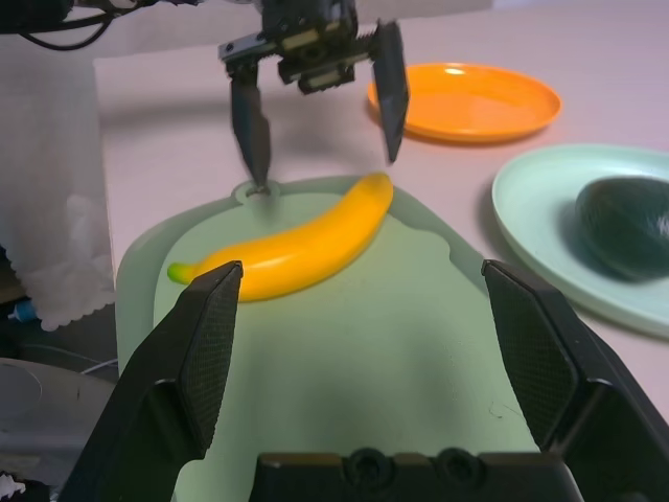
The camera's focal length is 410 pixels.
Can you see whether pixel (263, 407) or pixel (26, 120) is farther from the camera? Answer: pixel (26, 120)
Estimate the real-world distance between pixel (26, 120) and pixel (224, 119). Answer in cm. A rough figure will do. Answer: 74
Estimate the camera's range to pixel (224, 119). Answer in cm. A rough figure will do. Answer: 43
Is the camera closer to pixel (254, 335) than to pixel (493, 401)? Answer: No.
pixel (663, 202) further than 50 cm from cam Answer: No.
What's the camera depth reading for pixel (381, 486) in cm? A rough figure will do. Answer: 6
